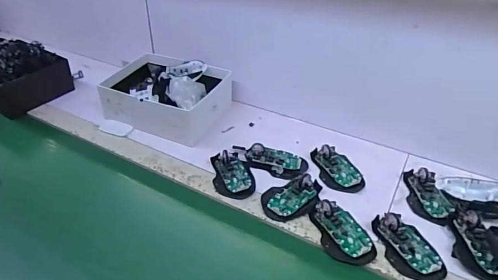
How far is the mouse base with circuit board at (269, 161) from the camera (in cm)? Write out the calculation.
Edge pixels: (231, 147), (307, 170)
Actual span ≈ 15.0 cm
Span in pixels = sqrt((307 - 231)^2 + (170 - 147)^2) = 79 px
Focal length ≈ 370 px
Depth = focal length * actual span / span in pixels = 370 * 15.0 / 79 = 70.3 cm
